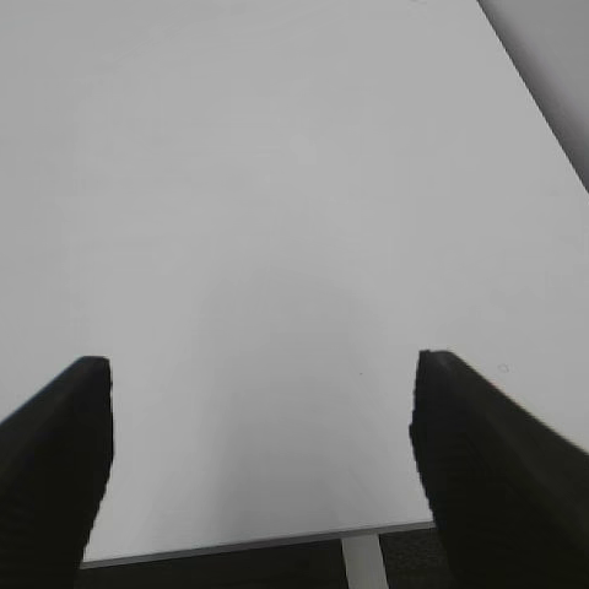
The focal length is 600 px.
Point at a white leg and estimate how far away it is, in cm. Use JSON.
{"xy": [362, 558], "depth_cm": 34.0}
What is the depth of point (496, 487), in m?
0.086
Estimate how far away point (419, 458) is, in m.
0.119
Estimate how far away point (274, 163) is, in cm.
48.5
